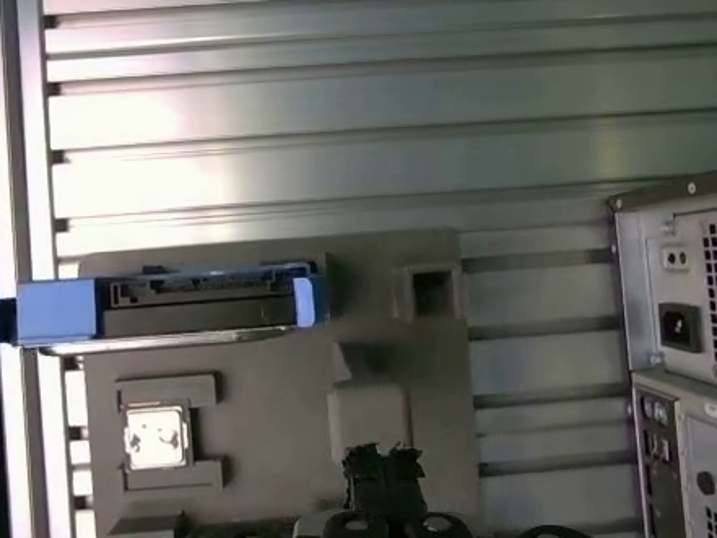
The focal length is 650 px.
Q: Tell me how far into the scene the disk at (x=166, y=308) sits, measured from the camera.
A: ~214 millimeters.
Q: Depth to the table at (x=386, y=43), please.
A: ~373 millimeters.
Q: If I'm looking through this camera, how far away is the surface at (x=212, y=23)?
A: ~366 millimeters.
Q: Find the depth of the surface at (x=356, y=387).
A: ~229 millimeters.
Q: Tell me the distance from the viewpoint to the surface at (x=646, y=303).
A: ~370 millimeters.
Q: When you look at this picture and think about how far things are from the camera, which would you say is nearer, the surface at (x=701, y=335) or the surface at (x=574, y=117)?
A: The surface at (x=701, y=335).
